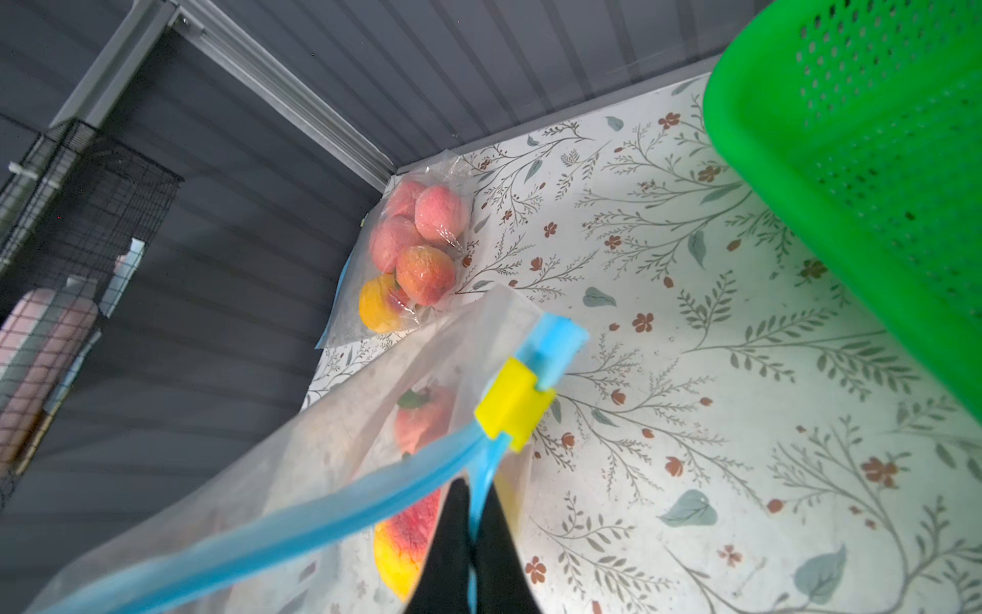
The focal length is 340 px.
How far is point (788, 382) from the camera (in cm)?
21.4
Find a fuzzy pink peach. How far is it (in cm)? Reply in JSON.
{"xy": [394, 235], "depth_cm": 42.8}
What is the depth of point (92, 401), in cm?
43.3
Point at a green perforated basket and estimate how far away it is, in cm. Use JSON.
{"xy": [844, 92], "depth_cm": 22.2}
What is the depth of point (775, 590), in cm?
18.7
